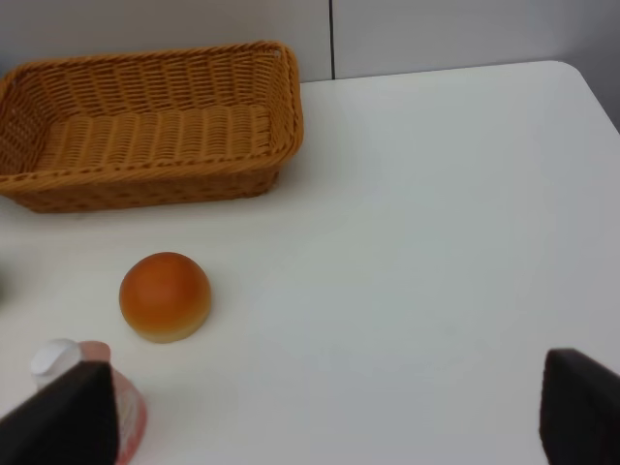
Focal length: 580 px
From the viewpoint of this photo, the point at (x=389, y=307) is 45.9 cm away.
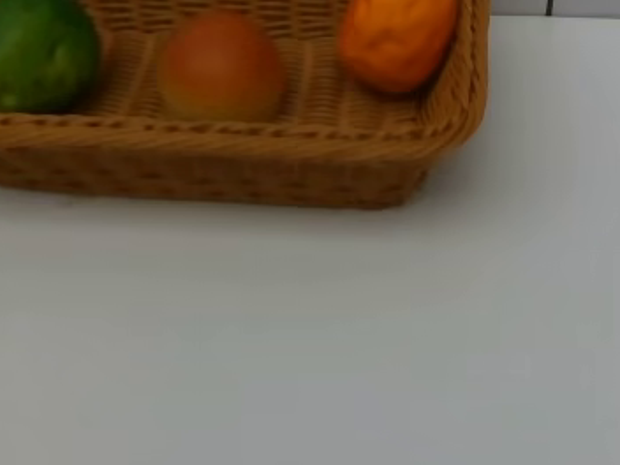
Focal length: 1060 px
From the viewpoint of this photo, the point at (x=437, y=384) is 47.2 cm away.
